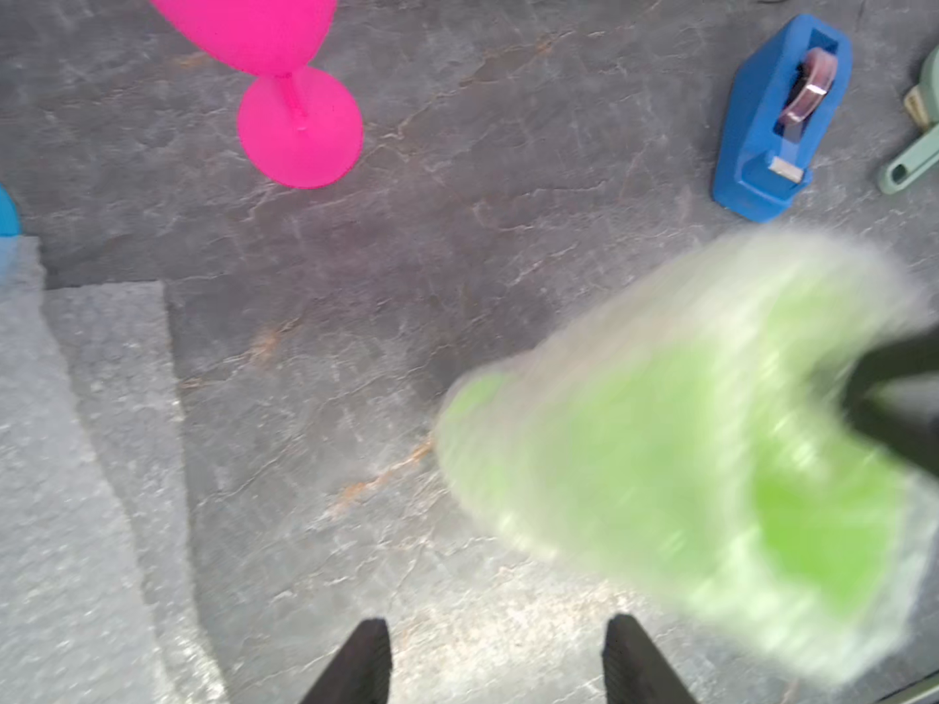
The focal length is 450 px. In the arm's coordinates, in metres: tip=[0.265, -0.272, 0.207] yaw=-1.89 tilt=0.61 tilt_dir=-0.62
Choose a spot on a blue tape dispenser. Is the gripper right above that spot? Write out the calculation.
Blue tape dispenser: pixel (793, 78)
Where the gripper would land: (425, 511)
Error right in the image ≈ 0.242 m
Error up in the image ≈ 0.271 m
Image right, in the arm's axes = (cos(yaw), sin(yaw)) = (cos(-1.89), sin(-1.89)) = (-0.314, -0.949)
Image up, in the arm's axes = (-sin(yaw), cos(yaw)) = (0.949, -0.314)
Move = error right × image right + error up × image up = 0.242 × (-0.314, -0.949) + 0.271 × (0.949, -0.314) = (0.181, -0.315) m
New position = tip + move = (0.265, -0.272) + (0.181, -0.315) = (0.446, -0.587) m
Distance to move = √(0.181² + (-0.315)²) = 0.363 m
Lined up (within 0.02 m)? 0.363 ≥ 0.02, so no
